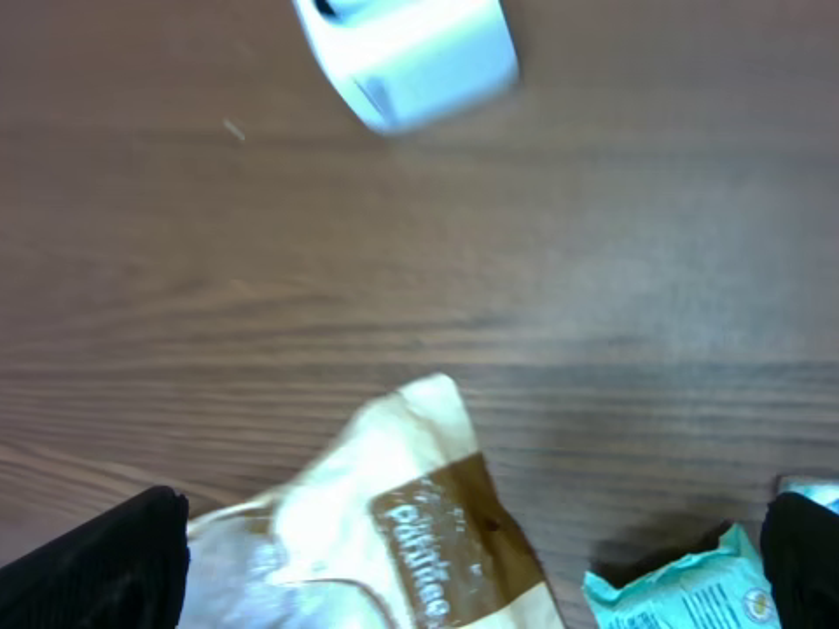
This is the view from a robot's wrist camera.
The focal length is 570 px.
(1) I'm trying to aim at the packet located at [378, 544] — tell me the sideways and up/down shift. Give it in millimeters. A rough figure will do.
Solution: 55 millimeters to the left and 141 millimeters down
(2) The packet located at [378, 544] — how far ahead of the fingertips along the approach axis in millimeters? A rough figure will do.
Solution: around 127 millimeters
